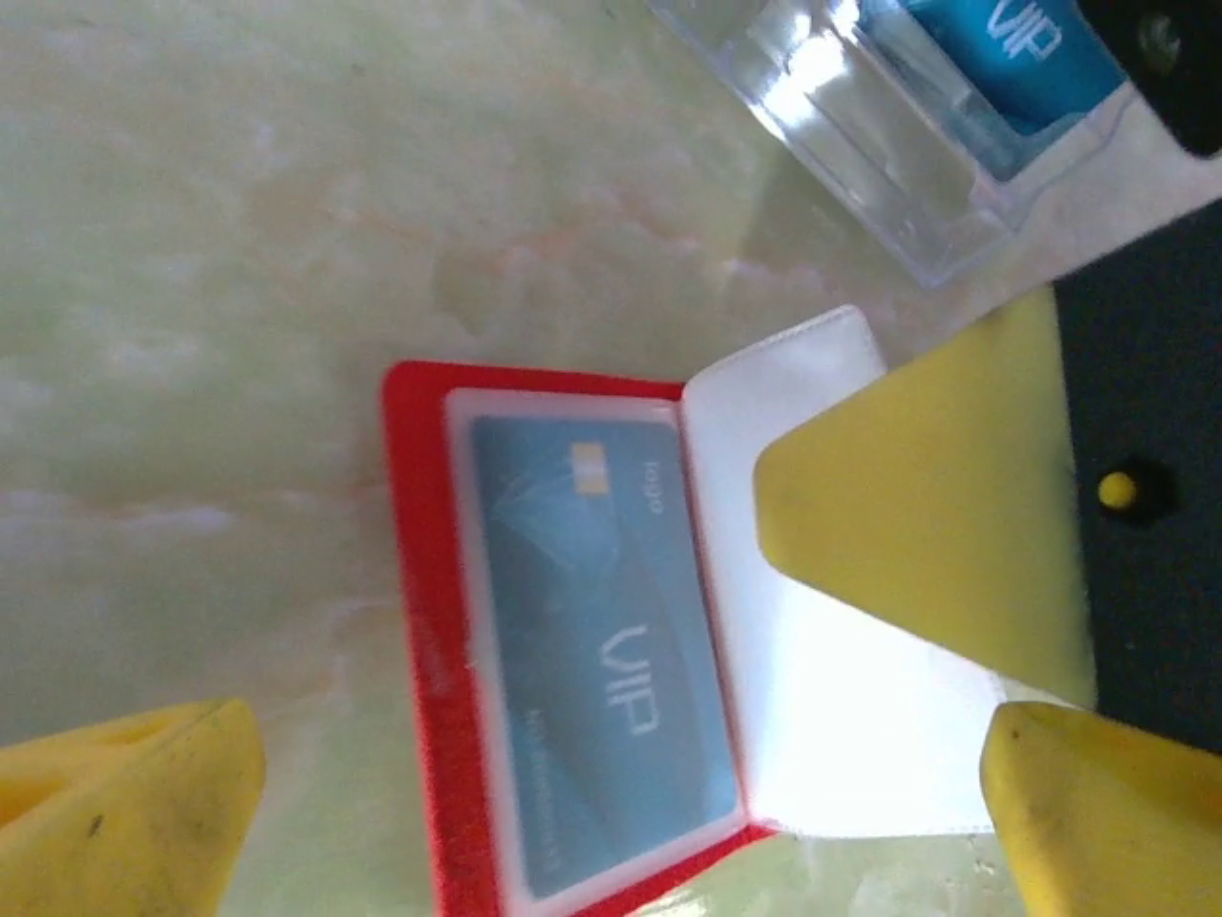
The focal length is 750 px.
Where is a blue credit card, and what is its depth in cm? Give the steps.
Location: (621, 755)
Edge pixels: (579, 422), (633, 856)
Apparent span = √((633 - 579)² + (856 - 422)²) = 437 px
Real span ≈ 8.7 cm
Depth = focal length × real span / apparent span = 750 × 8.7 / 437 = 14.9 cm
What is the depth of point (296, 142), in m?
0.160
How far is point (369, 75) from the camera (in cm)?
17.1
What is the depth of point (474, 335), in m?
0.168
